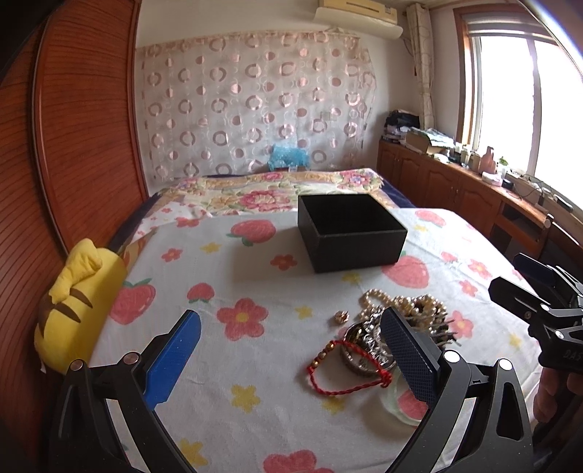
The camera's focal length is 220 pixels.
### Tell me the distance between the camera and the point at [184, 285].
26.4 cm

### What distance separates the point at [99, 256] from the camera?
40.2 cm

### Can you tell how far the point at [468, 352] is from the camera?
17.1 cm

### Guess how far the point at [448, 139] is from the lens.
138.0 cm

